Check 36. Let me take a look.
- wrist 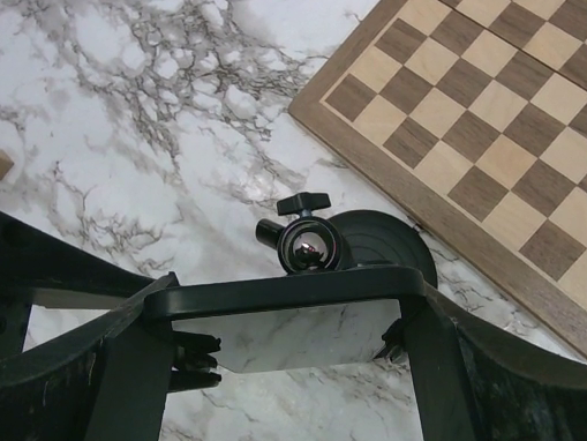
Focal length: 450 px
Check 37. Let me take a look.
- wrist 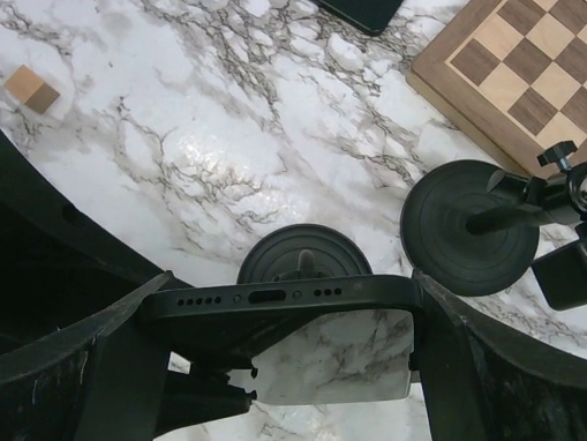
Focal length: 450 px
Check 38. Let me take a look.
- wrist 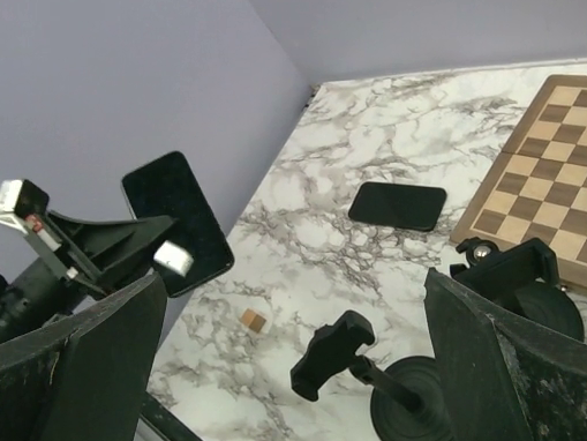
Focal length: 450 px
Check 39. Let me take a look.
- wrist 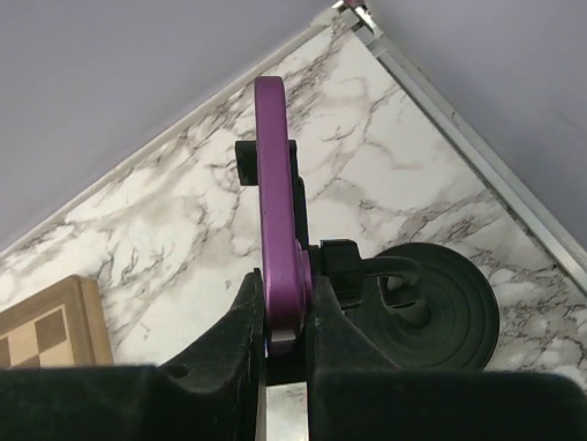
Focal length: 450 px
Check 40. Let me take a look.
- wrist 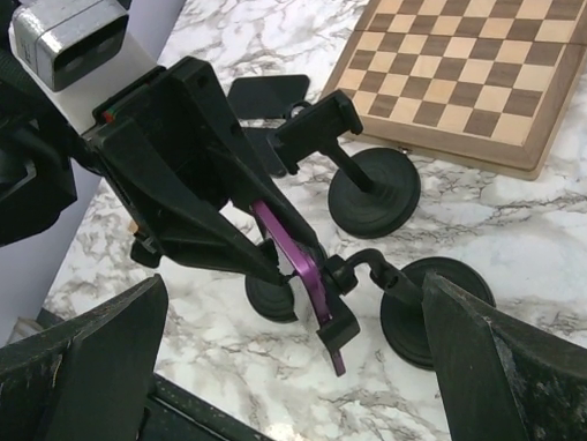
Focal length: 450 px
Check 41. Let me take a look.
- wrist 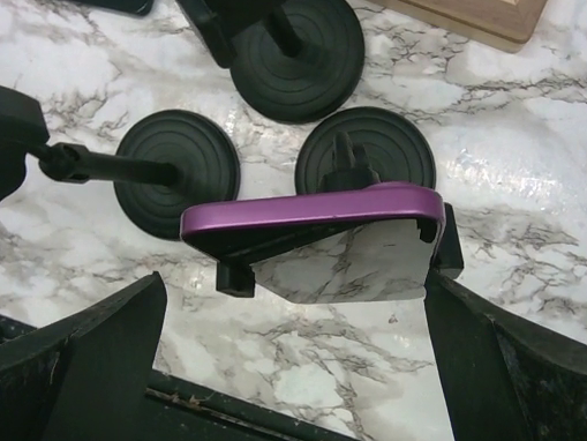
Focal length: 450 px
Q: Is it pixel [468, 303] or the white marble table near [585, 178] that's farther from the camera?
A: the white marble table near [585, 178]
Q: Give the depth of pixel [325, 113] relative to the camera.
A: 0.368 m
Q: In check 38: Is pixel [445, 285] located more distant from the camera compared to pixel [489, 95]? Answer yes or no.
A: no
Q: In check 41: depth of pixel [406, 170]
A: 0.347 m
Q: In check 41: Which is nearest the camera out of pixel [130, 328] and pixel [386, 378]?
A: pixel [130, 328]
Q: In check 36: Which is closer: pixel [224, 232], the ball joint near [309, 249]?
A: the ball joint near [309, 249]
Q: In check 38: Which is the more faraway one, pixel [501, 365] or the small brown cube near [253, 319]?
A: the small brown cube near [253, 319]
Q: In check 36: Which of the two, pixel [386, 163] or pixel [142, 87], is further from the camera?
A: pixel [142, 87]
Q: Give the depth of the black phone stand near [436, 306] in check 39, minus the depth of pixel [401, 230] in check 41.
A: 0.204 m
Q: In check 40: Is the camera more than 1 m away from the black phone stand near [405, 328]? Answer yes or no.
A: no
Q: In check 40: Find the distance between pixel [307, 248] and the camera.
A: 0.272 m
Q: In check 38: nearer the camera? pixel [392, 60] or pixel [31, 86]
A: pixel [31, 86]
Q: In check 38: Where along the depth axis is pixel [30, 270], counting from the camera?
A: 0.408 m
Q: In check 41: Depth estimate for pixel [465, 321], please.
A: 0.108 m
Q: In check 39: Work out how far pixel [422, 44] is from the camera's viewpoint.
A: 0.395 m
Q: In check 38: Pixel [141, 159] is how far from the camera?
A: 0.789 m
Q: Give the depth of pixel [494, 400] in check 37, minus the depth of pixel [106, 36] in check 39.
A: -0.291 m
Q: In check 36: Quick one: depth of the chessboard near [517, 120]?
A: 0.316 m
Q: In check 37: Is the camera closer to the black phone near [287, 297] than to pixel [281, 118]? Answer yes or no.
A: yes
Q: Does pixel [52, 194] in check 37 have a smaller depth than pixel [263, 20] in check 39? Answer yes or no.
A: yes
